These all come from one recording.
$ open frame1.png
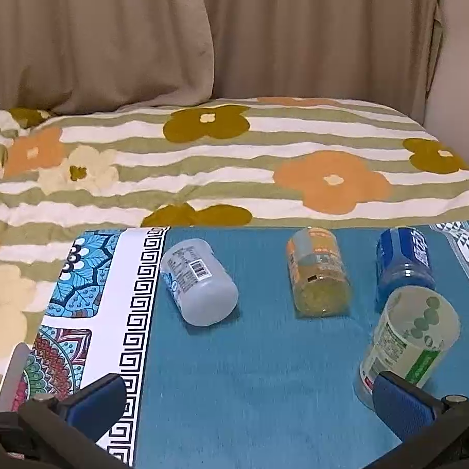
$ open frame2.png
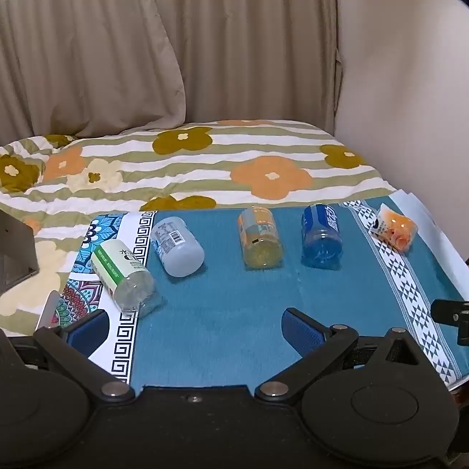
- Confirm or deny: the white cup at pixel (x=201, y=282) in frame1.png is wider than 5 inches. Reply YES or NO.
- NO
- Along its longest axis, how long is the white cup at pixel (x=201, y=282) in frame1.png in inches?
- Around 3.6 inches
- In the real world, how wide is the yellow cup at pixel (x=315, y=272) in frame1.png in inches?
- Around 2.2 inches
